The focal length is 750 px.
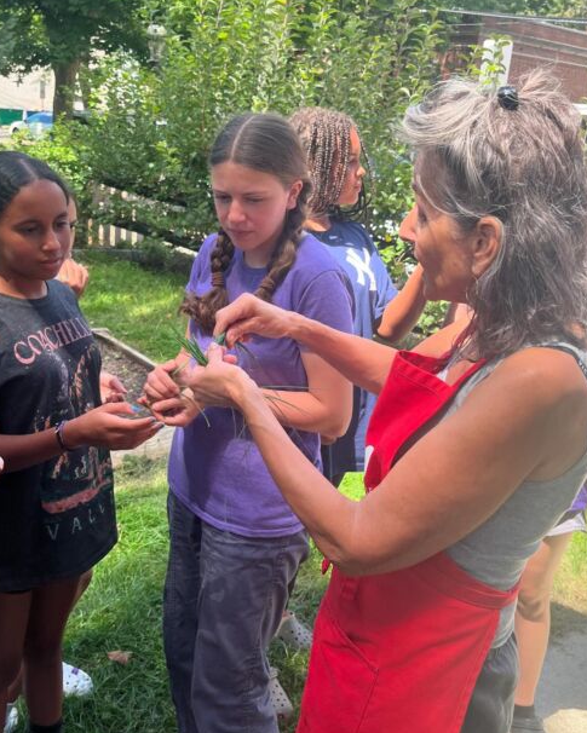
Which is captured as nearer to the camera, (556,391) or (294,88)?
(556,391)

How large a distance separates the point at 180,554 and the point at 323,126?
75.0 inches

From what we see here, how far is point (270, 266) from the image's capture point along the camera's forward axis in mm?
2180

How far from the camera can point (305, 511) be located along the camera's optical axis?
1.46m

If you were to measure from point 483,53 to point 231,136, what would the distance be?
4517 millimetres

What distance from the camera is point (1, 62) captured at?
15663mm

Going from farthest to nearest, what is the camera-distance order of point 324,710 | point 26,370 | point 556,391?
point 26,370 > point 324,710 > point 556,391

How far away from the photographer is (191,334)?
2.31 metres

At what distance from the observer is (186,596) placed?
230cm

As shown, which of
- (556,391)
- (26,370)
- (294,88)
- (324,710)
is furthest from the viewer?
(294,88)

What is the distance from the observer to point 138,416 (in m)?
2.12

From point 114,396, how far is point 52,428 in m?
0.25

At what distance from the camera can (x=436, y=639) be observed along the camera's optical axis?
4.88ft

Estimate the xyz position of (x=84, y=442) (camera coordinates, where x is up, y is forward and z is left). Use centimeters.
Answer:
(-20, 200, 56)

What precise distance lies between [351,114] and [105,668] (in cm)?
502

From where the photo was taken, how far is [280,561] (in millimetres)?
2113

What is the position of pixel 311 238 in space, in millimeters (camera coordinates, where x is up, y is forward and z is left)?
(385, 2257, -55)

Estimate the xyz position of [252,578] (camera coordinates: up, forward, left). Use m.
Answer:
(-0.59, 2.08, 0.11)

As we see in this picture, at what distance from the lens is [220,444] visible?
2131 millimetres

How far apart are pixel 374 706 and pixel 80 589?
1209 mm

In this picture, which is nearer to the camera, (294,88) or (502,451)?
(502,451)

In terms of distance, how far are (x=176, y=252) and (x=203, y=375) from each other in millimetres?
8420

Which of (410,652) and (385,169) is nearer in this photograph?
(410,652)
